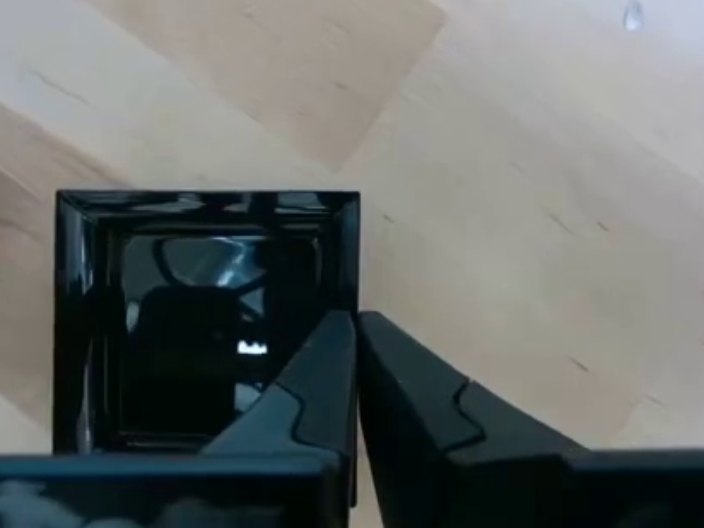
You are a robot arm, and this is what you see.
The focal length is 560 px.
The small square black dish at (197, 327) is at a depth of 12 cm.
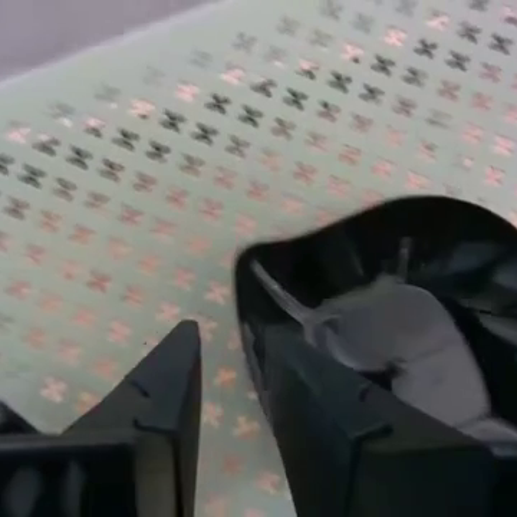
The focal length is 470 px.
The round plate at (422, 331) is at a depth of 13 cm.
